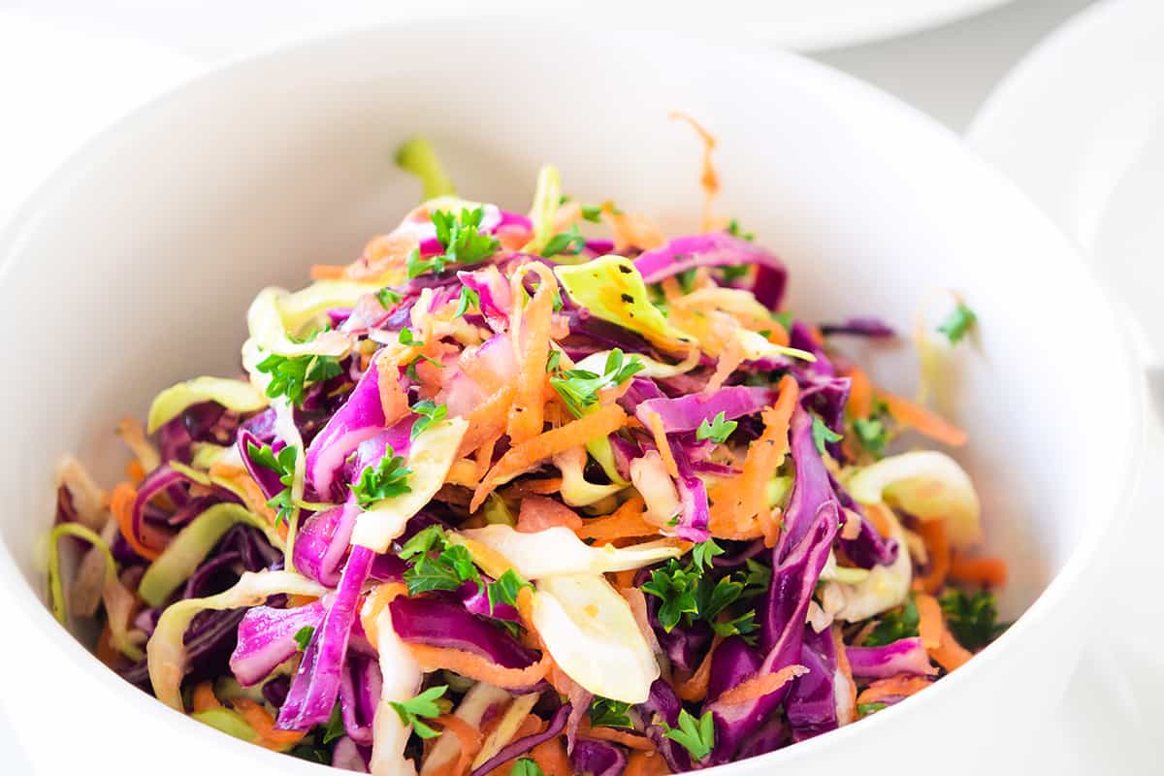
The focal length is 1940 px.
| lens-to-chopped parsley @ (592, 383) distance | 319mm |
| more distant of the shredded carrot @ (530, 353) / pixel (929, 241) | pixel (929, 241) |
| the parsley sprig @ (702, 594) camera range | 323mm |
| viewer distance to pixel (401, 151) | 418mm |
| pixel (691, 546) depth (from camera) | 319mm |
| Euclidean distance the shredded carrot @ (530, 353) to pixel (929, 241) | 105mm |
